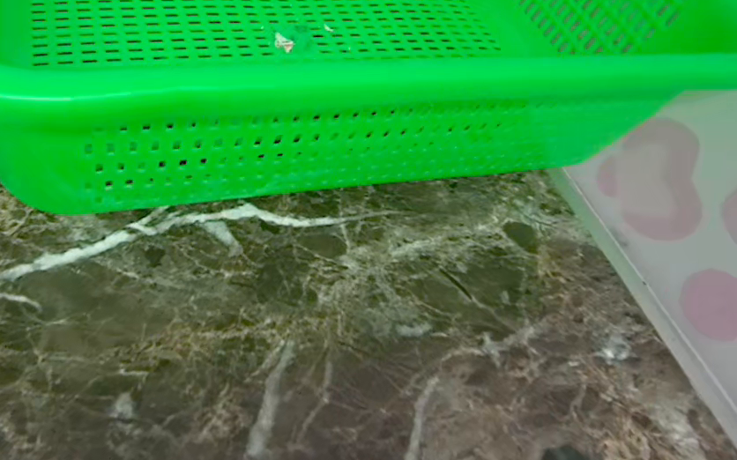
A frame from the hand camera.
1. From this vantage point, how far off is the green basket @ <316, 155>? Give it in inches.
I'd say 8.9 inches.
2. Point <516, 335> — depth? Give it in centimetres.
The camera is 26.8 centimetres from point <516, 335>.
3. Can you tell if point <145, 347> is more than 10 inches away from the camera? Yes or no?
No.
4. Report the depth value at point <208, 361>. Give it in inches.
Roughly 8.4 inches.
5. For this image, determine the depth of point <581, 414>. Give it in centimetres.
25.7 centimetres.
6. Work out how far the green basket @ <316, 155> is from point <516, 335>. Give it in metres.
Best guess: 0.109 metres.
